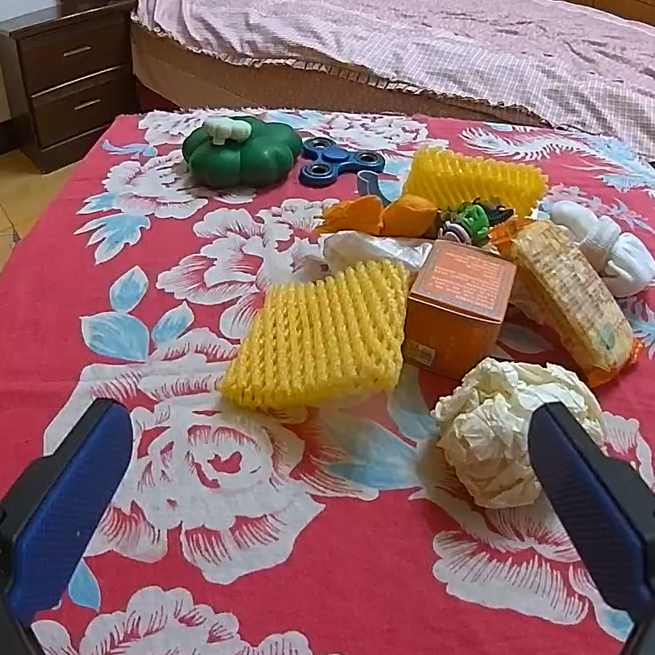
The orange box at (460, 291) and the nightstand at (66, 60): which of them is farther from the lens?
the nightstand
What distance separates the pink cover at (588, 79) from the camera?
around 82.2 centimetres
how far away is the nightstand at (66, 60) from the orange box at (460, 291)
around 159.9 centimetres
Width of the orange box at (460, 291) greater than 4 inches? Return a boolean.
false
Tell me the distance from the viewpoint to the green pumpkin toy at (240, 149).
around 36.8 centimetres
